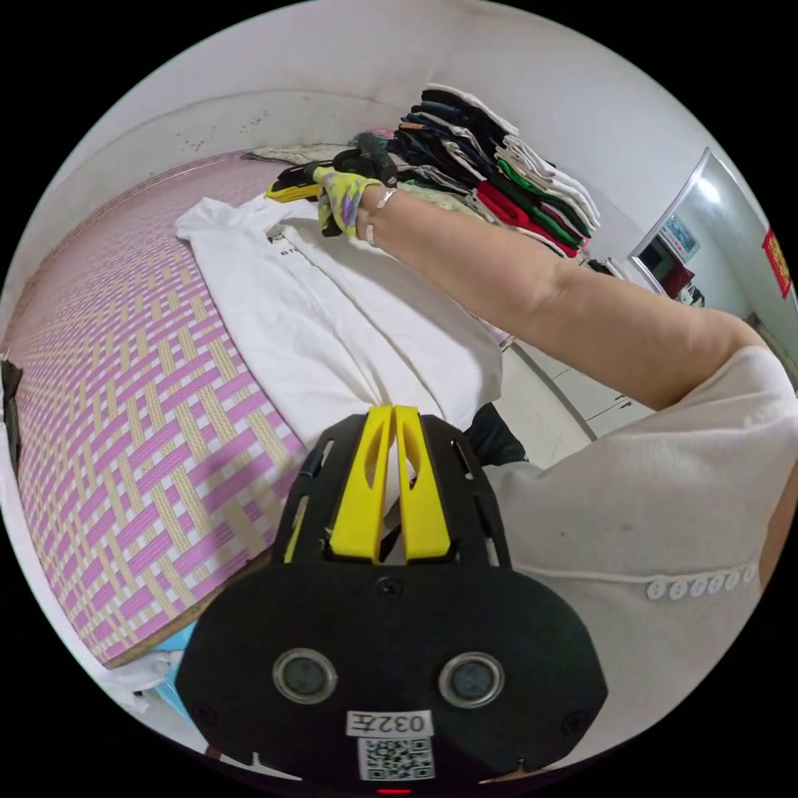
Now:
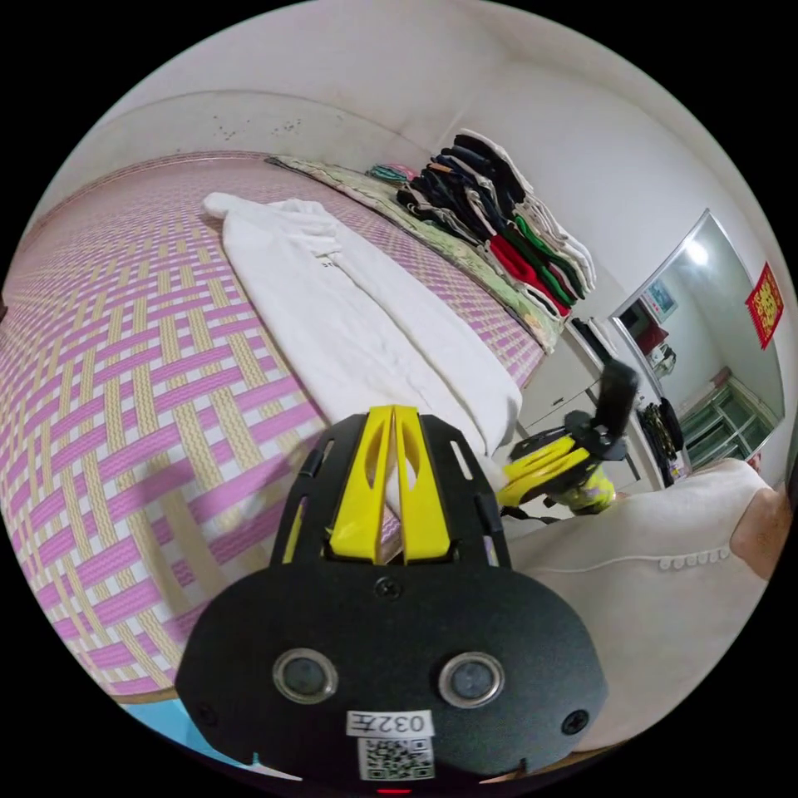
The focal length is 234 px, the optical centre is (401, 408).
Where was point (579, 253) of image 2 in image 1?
[572, 189]
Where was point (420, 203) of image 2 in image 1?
[397, 164]
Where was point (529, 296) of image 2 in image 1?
[527, 240]
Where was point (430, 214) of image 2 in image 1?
[410, 174]
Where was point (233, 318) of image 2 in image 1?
[211, 328]
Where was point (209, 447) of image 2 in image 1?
[200, 431]
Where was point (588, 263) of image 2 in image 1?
[586, 199]
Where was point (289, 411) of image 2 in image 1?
[255, 394]
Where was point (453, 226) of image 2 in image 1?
[438, 180]
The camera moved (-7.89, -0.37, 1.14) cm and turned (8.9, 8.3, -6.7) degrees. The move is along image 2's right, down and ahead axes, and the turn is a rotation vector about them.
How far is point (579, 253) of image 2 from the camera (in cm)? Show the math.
In image 1: (572, 189)
Lens distortion: too large to triangulate
Depth by eye: about 50.0 cm
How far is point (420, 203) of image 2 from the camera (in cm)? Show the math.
In image 1: (397, 164)
Lens distortion: too large to triangulate
Depth by eye: about 69.1 cm
